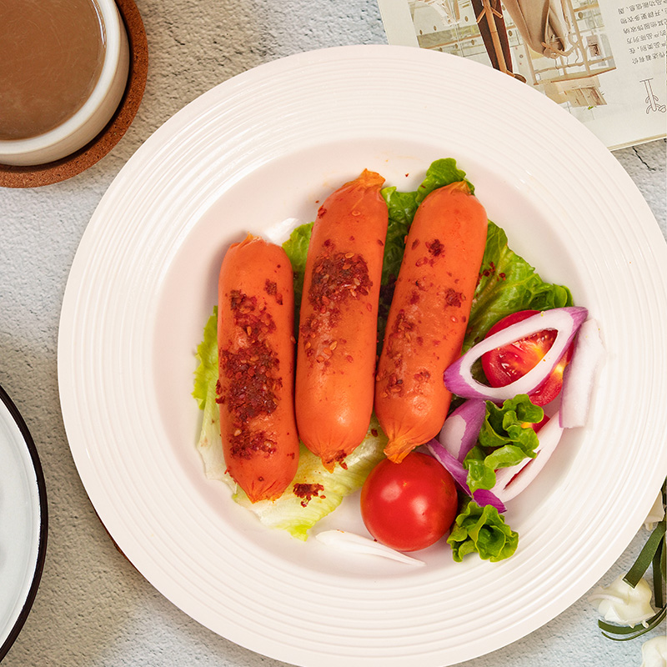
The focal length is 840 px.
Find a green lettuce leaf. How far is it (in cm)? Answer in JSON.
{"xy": [309, 469], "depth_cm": 31.3}
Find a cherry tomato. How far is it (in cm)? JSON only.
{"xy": [408, 502], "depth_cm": 29.5}
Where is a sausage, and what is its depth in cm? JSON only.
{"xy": [340, 320], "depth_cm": 28.7}
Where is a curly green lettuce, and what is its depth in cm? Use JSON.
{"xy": [503, 440], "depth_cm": 28.7}
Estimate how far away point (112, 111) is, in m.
0.31
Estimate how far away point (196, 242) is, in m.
0.30
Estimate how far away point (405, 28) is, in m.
0.32
